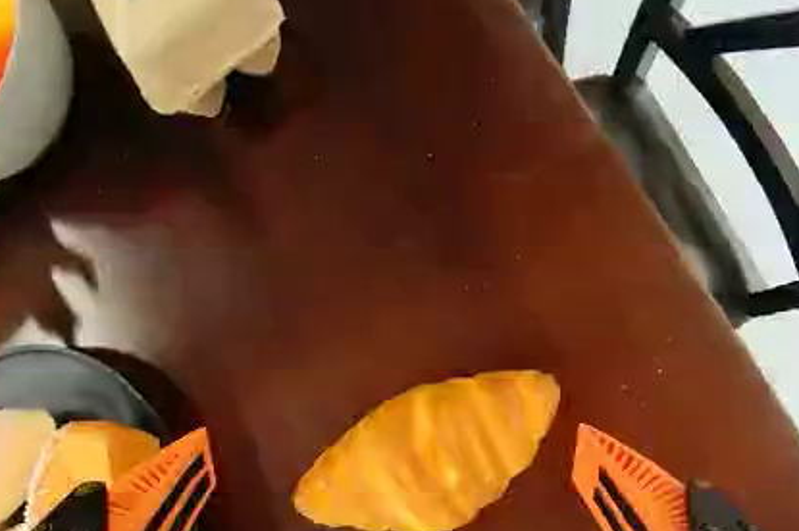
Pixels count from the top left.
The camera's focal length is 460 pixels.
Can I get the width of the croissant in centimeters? 6.5 centimeters
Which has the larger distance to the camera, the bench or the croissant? The bench
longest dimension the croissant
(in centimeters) 12.4 centimeters
